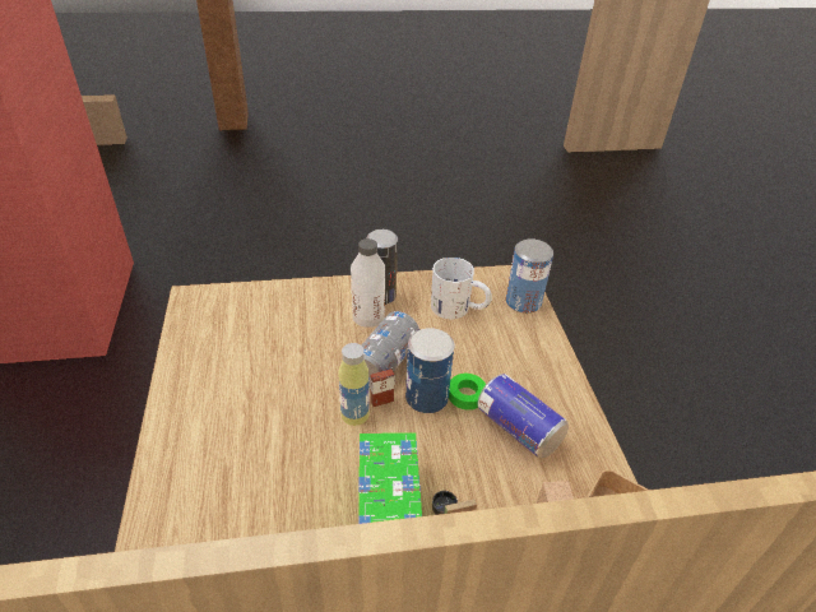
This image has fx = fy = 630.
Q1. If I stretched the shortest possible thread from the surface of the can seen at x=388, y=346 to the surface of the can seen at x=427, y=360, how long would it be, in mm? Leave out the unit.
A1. 28

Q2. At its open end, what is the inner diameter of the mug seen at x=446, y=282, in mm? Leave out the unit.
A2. 68

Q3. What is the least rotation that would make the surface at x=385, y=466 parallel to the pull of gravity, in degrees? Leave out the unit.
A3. 90

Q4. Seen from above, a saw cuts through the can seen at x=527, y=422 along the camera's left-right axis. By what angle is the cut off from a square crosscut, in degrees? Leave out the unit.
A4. 43

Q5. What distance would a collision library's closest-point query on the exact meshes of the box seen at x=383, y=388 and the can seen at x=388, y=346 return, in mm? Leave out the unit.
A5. 8

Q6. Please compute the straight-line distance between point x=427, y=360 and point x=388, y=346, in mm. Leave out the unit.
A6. 114

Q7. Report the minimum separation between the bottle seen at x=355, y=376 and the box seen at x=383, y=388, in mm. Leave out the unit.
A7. 9

